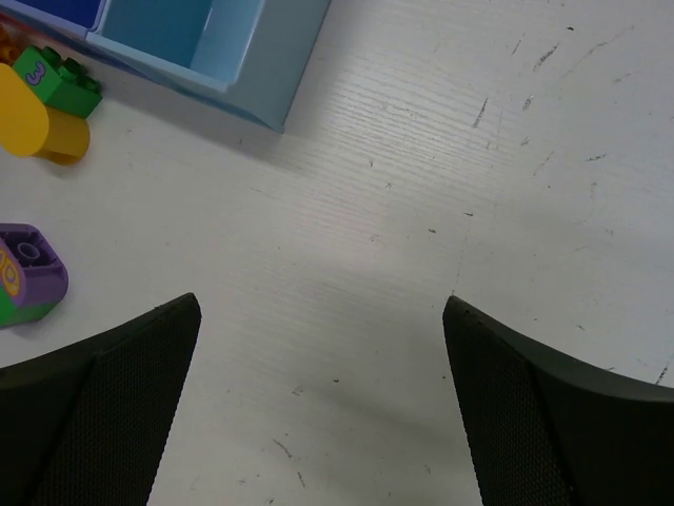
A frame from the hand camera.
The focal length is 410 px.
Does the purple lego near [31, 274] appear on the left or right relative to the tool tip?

Left, I think.

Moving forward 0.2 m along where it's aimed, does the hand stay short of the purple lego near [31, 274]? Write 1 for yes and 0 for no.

0

